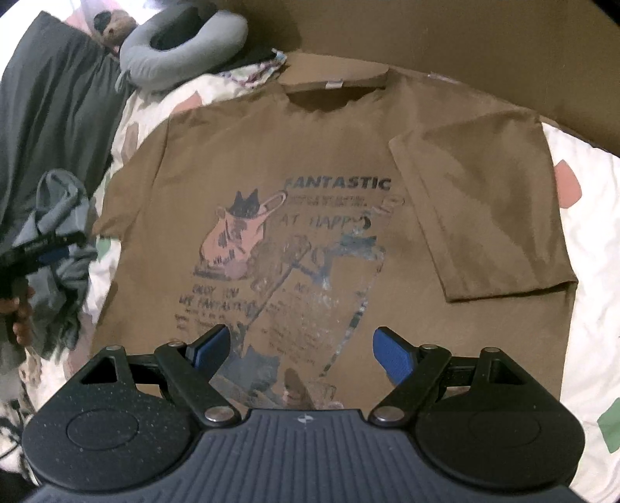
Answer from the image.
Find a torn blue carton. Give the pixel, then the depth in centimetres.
No torn blue carton in view, so I can't say.
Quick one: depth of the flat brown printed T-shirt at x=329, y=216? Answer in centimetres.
roughly 28.2cm
